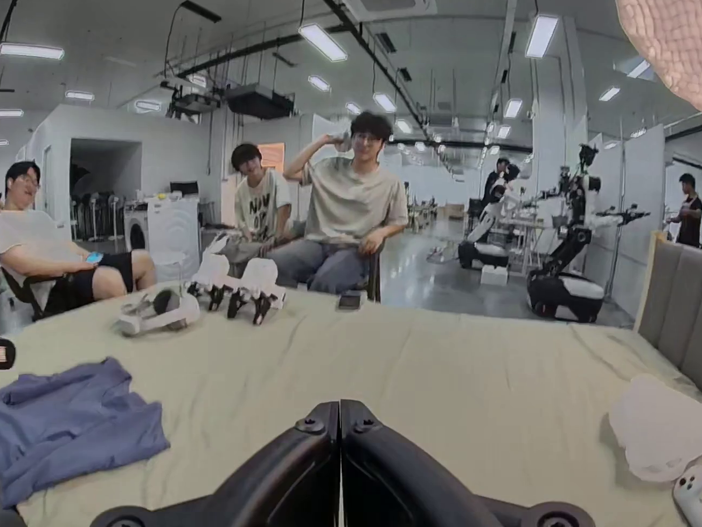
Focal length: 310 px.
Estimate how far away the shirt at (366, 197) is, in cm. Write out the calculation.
True span ≈ 51.9 cm
Edge pixels: (309, 203), (405, 194)
Apparent span = √((405 - 309)² + (203 - 194)²) = 96 px
Distance = focal length · true span / apparent span = 310 · 51.9 / 96 = 167.6 cm
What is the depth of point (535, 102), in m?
4.660
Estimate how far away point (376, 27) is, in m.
5.339
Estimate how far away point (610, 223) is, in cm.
183.6
